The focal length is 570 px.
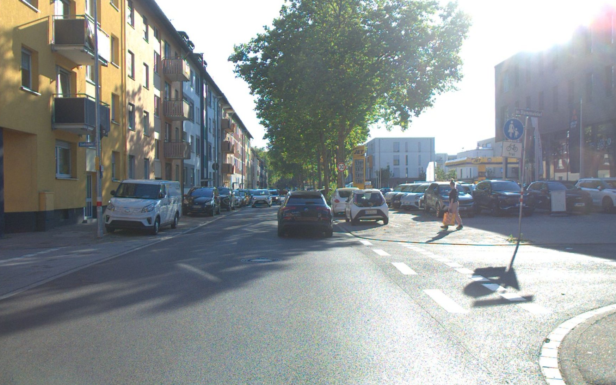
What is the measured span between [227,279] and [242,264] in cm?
160

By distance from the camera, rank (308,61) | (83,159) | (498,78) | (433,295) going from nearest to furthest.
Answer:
(433,295)
(83,159)
(308,61)
(498,78)

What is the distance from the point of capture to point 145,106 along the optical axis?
35174mm

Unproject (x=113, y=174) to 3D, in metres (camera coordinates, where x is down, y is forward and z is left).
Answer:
(-0.85, 28.44, 9.71)

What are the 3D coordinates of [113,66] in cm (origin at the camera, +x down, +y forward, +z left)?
(-601, 2859, 976)

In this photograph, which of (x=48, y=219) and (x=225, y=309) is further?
(x=48, y=219)

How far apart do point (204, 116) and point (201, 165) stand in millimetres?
5032

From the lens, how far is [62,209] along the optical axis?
22124mm

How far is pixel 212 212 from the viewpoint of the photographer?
109 feet

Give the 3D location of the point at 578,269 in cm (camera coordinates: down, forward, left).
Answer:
(131, 1010, -482)

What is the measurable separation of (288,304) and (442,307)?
77.6 inches

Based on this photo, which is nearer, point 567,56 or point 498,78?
point 567,56

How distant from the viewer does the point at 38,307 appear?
7606 millimetres

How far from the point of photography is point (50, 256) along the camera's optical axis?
1405 centimetres

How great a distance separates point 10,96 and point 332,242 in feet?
36.7

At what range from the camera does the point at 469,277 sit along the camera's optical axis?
9523 mm

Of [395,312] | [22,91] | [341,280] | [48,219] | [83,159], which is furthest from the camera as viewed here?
[83,159]

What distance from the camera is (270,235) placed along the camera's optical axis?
60.4ft

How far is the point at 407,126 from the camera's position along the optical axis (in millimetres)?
34614

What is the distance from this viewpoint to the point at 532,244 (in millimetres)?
15037

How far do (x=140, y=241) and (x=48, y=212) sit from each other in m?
5.12

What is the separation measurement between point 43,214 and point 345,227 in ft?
36.8
